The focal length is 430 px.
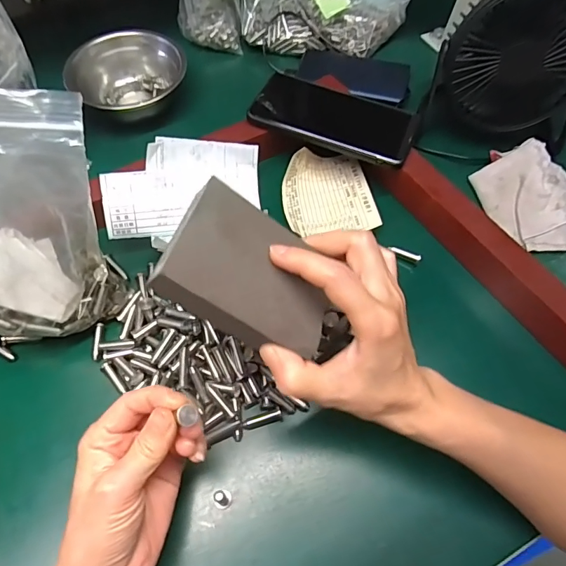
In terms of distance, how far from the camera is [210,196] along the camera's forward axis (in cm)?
23.4

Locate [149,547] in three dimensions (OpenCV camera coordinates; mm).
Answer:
(-76, 150, 237)

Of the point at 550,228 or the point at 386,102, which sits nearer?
the point at 550,228

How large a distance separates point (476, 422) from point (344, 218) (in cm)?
22.0

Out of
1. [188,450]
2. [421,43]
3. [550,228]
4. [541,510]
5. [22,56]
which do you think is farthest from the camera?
[421,43]

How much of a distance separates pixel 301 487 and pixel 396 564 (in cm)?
7.5

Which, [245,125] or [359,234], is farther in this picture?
[245,125]

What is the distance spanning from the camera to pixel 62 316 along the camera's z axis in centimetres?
31.3

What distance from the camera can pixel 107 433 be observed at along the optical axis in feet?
0.791

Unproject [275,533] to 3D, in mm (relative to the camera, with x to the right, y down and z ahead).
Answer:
(-5, 170, 289)

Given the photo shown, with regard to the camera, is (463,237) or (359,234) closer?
(359,234)

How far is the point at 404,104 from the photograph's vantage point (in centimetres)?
51.6

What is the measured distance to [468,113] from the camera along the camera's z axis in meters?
0.451

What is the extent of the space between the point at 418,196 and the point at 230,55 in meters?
0.320

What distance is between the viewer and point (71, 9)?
0.573 metres

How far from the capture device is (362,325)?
0.770 feet

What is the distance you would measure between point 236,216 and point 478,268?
0.245 m

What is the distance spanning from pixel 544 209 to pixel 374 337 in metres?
0.297

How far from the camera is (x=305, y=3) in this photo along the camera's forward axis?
536 millimetres

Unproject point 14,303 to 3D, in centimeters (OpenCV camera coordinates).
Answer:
(-19.0, 1.4, 29.2)

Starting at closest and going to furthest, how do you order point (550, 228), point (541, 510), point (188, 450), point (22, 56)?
point (188, 450) < point (541, 510) < point (22, 56) < point (550, 228)

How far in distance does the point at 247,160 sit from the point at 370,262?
221 mm

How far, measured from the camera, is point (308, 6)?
0.528 meters
